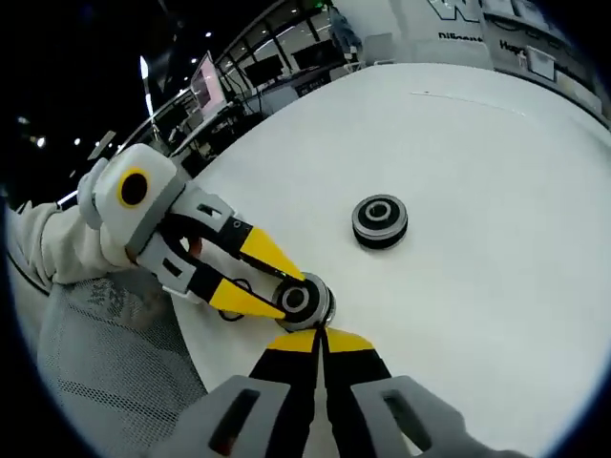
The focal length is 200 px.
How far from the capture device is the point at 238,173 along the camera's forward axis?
1.179 feet

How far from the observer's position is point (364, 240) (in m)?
0.142

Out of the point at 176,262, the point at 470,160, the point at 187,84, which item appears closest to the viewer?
the point at 176,262

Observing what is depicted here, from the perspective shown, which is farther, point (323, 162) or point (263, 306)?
point (323, 162)

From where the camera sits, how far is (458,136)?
0.606 ft

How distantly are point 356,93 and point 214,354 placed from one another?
0.601 metres

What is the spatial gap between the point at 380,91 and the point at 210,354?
586 millimetres

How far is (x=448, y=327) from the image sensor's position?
0.299ft

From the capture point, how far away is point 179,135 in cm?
278.7

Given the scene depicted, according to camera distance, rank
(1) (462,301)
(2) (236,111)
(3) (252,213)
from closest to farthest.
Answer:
(1) (462,301), (3) (252,213), (2) (236,111)

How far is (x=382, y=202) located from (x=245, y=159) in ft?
1.130

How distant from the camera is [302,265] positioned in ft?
0.538

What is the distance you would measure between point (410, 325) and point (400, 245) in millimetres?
59

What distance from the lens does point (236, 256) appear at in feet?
0.433

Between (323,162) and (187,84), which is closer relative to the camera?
(323,162)

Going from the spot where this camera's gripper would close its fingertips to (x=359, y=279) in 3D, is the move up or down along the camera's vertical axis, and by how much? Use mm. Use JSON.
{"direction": "up", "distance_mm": 31}

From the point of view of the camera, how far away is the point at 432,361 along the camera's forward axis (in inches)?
3.29

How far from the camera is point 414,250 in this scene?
5.18 inches

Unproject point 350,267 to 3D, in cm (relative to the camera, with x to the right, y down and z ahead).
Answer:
(2.6, 2.4, 14.5)

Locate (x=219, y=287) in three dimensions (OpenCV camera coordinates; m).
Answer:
(-0.060, 0.033, 0.114)

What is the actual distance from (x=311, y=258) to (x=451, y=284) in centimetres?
10.8

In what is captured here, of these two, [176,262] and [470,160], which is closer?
[176,262]

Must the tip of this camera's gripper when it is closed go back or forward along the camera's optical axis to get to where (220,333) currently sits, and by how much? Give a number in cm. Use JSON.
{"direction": "forward", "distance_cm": 2.7}

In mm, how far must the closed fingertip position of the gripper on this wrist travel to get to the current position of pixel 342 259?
54

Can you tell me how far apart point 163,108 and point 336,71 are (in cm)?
475.2

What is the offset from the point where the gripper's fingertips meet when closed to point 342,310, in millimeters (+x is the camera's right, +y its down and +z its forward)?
(14, -11, 2)

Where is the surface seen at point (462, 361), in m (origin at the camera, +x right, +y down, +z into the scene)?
(0.083, 0.071, 0.074)
